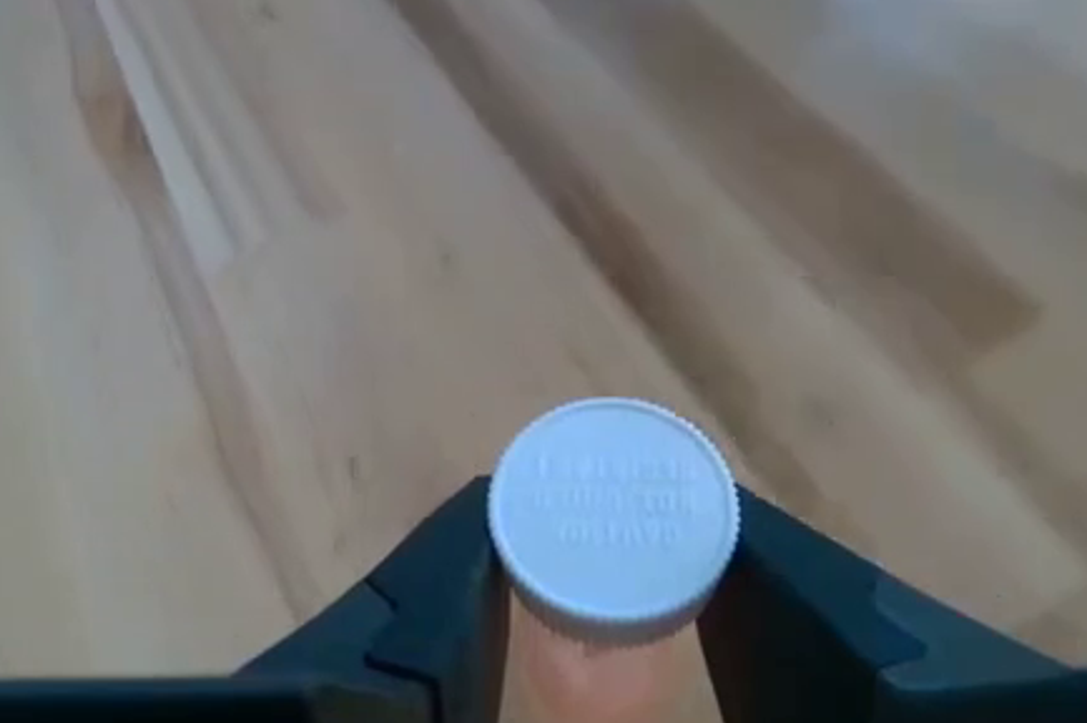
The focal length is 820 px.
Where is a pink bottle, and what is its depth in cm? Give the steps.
Pixel: (613, 525)
Edge pixels: (514, 582), (734, 546)
Span in the image = √((734 − 514)² + (582 − 546)²) = 223 px
Actual span ≈ 2.2 cm
Depth = focal length × actual span ÷ span in the image = 820 × 2.2 ÷ 223 = 8.1 cm
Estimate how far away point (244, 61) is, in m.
0.258
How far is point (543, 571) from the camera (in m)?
0.081
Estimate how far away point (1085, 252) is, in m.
0.203
